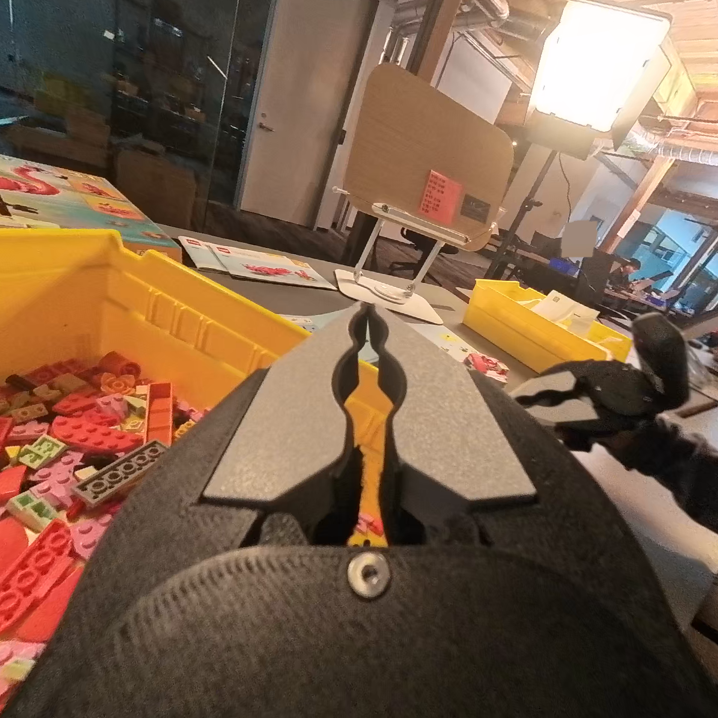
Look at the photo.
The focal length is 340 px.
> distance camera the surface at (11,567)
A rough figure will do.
16 centimeters
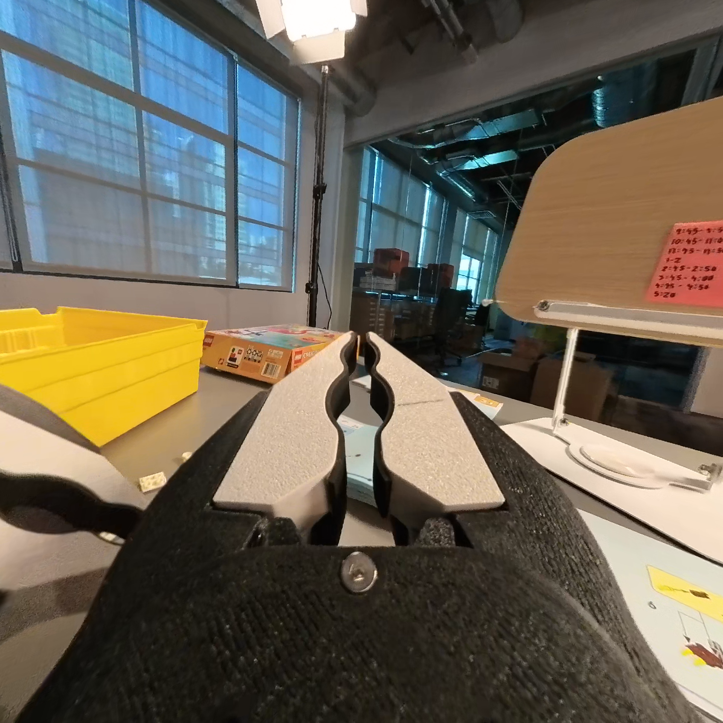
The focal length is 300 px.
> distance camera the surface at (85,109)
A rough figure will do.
214 centimeters
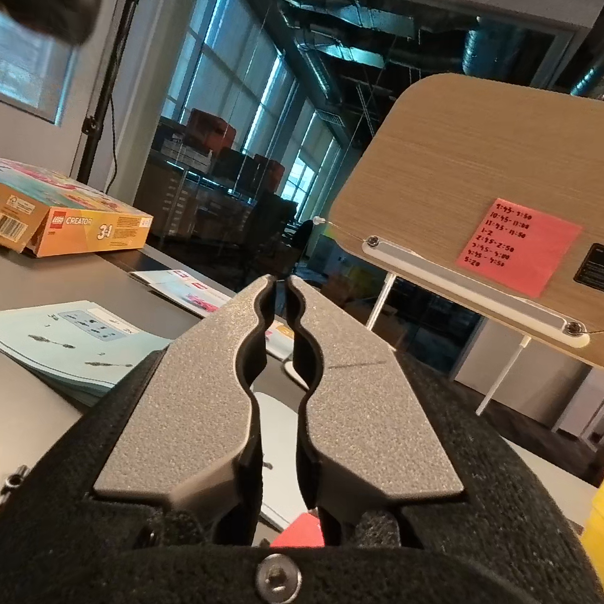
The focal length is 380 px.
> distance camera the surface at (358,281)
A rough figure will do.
470 centimeters
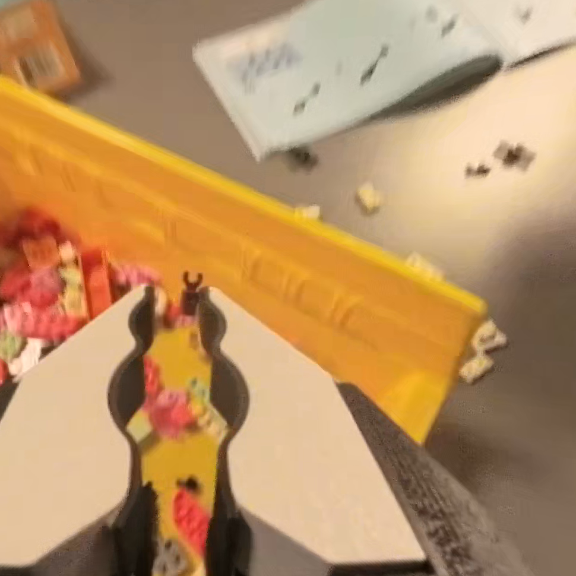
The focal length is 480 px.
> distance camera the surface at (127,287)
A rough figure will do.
28 centimeters
